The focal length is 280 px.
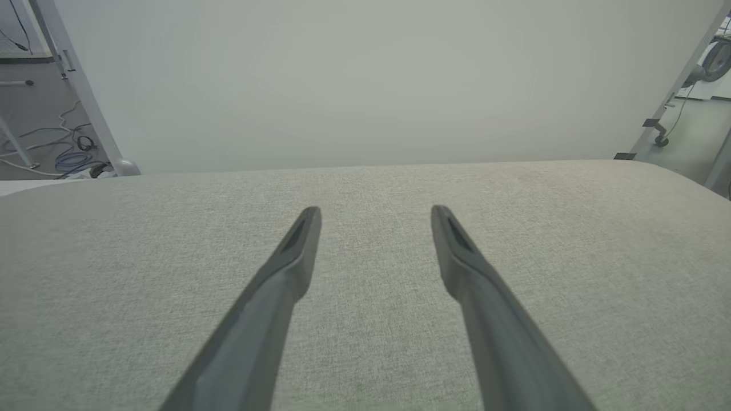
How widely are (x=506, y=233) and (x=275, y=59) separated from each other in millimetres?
450

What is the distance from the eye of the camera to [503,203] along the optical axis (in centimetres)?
32.3

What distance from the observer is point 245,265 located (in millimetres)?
223

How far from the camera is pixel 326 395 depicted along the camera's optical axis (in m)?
0.156

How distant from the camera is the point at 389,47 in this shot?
483 mm

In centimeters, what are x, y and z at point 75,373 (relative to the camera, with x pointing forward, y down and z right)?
(15.3, 10.6, -17.3)

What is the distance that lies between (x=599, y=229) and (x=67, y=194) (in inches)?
23.21

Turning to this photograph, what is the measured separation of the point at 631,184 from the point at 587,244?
22.9cm

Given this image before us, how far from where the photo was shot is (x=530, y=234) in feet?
0.917

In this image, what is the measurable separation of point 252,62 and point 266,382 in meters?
0.526

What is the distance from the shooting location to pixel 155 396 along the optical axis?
14.8 cm

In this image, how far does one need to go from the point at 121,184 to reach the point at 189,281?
20.6 centimetres

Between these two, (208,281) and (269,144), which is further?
(269,144)

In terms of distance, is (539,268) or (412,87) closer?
(539,268)

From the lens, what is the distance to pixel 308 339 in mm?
180

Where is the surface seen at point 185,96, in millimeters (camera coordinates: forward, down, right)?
(498, -180, -329)

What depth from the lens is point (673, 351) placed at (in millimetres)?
189

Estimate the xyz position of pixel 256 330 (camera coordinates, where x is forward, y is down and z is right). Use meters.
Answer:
(0.061, 0.030, -0.024)

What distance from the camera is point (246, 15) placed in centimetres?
43.2

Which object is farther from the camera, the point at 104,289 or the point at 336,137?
the point at 336,137

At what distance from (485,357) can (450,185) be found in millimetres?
304

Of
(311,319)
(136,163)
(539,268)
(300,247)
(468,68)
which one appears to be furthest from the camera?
(136,163)

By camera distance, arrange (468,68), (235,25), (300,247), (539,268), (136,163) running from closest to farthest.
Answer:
(300,247) < (539,268) < (235,25) < (468,68) < (136,163)
